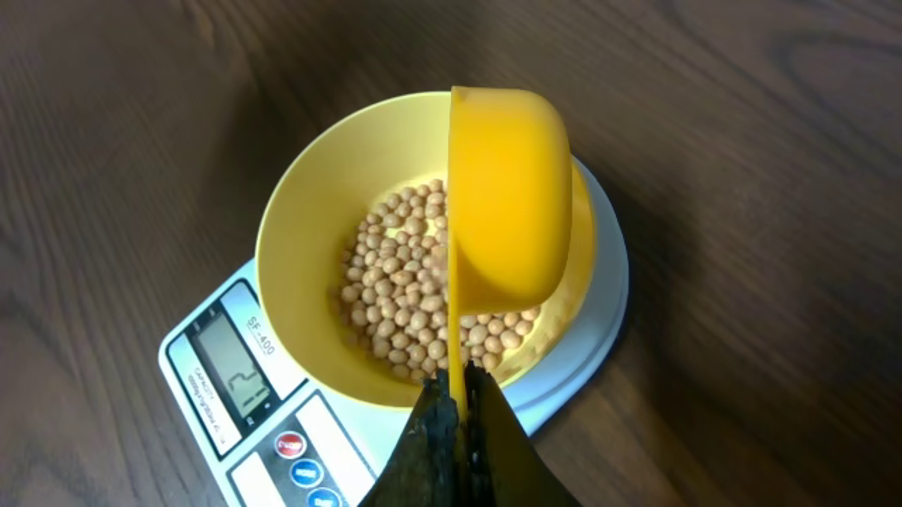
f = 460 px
Which side of the scale at (296, 444) would you tap to send it away from the middle of the picture, right or left? Answer: Right.
If this photo were mirrored side-to-side, on which side of centre would the display be: left or right? Answer: Right.
Which border of the frame, right or left, lies nearest the display? Answer: Left.
Would you be wrong to say the scale at (296, 444) is in neither the centre nor the right of the picture? Answer: No.
